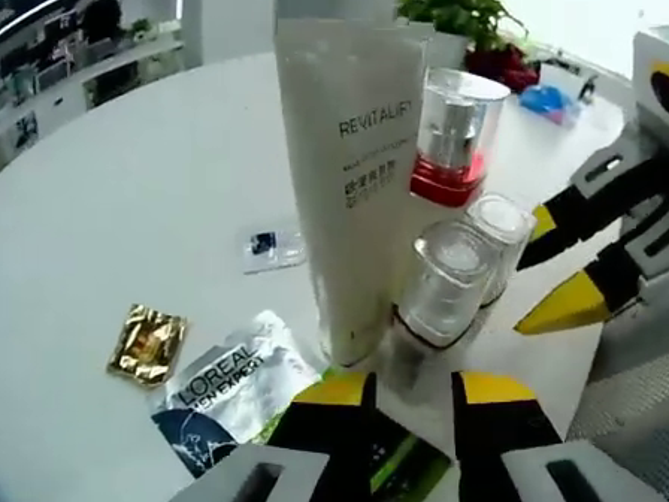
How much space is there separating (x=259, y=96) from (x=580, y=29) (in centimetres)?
203.4

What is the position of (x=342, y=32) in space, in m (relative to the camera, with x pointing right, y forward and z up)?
(-0.001, 0.062, 0.051)

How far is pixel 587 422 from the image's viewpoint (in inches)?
5.84

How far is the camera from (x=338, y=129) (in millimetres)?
75

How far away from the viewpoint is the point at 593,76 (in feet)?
2.878

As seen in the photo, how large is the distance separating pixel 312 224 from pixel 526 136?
554 mm

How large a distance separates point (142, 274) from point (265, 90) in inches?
19.54

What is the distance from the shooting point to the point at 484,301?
0.415ft

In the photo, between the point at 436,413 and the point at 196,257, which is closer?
the point at 436,413

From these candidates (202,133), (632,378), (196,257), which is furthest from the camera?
(202,133)

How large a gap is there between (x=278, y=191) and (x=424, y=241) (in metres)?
0.246

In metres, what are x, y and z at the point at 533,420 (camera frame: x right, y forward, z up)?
(0.050, 0.063, -0.047)

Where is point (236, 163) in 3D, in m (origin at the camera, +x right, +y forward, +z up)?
(-0.127, 0.376, 0.106)

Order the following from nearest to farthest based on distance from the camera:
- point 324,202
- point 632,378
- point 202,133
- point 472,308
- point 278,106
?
point 324,202
point 472,308
point 632,378
point 202,133
point 278,106

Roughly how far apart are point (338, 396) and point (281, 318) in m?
0.135

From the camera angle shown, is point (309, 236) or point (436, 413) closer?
point (309, 236)

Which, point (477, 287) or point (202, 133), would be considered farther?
point (202, 133)

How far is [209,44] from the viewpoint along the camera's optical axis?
1.992 meters

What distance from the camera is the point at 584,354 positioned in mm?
180

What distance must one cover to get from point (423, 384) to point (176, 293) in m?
0.199

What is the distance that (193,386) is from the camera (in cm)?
18.1

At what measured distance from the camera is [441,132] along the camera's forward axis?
108mm

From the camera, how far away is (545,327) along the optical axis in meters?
0.122
